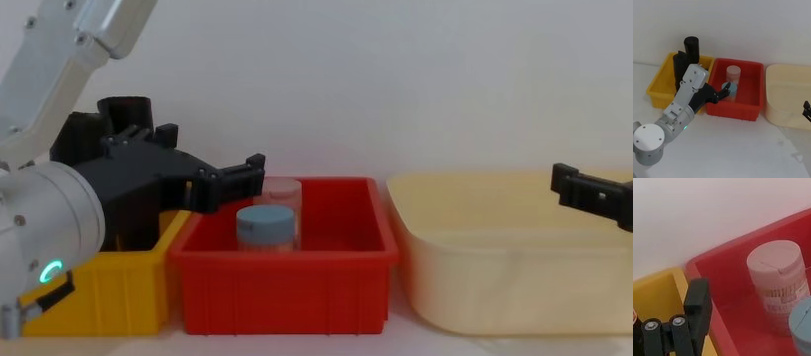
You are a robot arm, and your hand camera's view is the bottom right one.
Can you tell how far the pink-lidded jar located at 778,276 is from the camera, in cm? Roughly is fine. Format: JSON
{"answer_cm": 31}
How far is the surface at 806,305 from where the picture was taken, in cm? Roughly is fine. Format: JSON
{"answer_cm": 25}
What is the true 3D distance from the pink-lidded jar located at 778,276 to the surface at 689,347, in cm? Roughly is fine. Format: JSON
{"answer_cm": 17}
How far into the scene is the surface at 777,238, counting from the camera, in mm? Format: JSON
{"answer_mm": 397}
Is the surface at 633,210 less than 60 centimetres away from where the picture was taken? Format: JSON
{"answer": true}
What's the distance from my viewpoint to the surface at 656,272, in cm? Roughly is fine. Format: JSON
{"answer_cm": 37}
